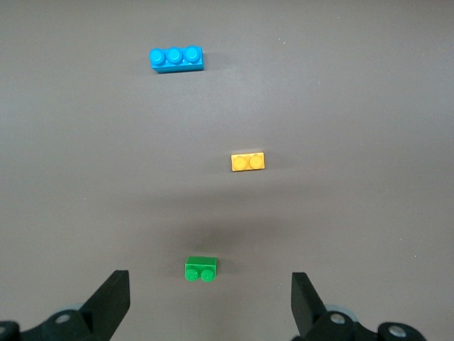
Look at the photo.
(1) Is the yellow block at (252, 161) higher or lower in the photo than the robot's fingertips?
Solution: The yellow block at (252, 161) is higher in the photo.
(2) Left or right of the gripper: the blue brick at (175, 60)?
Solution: It's left for the blue brick at (175, 60).
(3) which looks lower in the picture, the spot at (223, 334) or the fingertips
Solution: In the picture, the spot at (223, 334) appears lower than the fingertips.
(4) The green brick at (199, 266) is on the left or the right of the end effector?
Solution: Going by the photo, left.
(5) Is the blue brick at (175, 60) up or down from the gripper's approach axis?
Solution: For pointing at the blue brick at (175, 60), the required vertical shift in the gripper's frame is up.
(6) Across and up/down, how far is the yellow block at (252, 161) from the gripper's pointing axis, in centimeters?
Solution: It's 5.5 cm to the right and 5.3 cm up.
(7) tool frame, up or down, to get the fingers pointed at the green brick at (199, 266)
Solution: To aim directly at the green brick at (199, 266), the end effector must shift, in its own frame, down.
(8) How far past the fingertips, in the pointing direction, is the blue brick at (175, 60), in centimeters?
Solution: 34.4 cm from the fingertips.
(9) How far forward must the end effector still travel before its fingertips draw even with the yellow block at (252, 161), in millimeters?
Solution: Around 370 mm to go.
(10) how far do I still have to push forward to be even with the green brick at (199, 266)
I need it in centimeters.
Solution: Approx. 38.3 cm.
